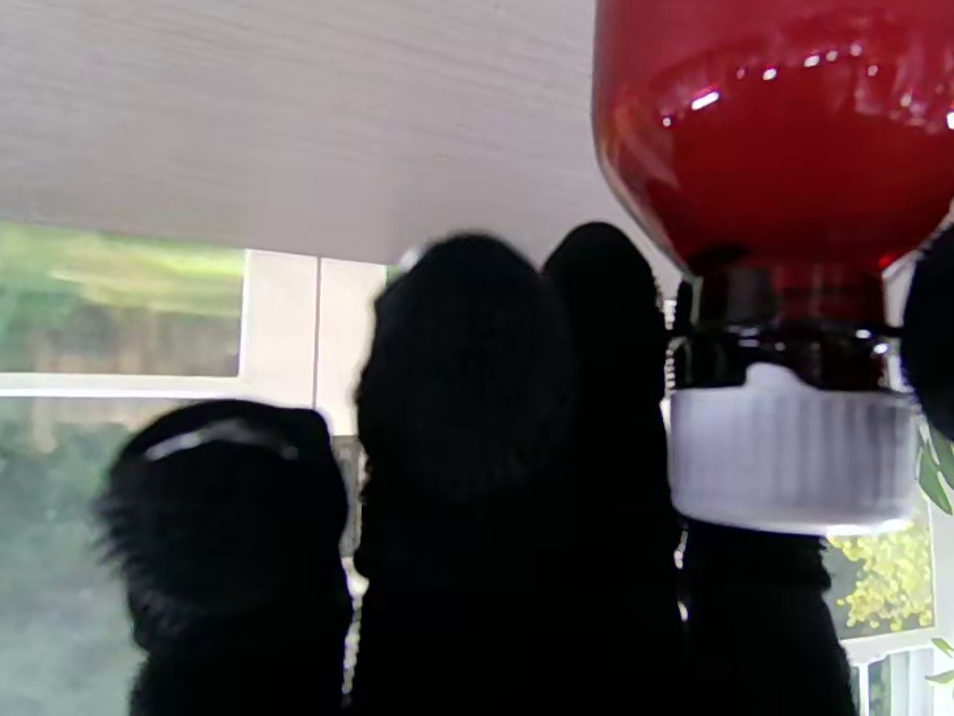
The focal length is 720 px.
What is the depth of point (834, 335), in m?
0.084
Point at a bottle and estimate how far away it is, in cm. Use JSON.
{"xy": [806, 45], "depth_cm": 7.6}
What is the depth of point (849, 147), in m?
0.079
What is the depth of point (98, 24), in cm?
22.0
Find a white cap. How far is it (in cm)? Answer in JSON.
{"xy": [794, 455], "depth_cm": 8.3}
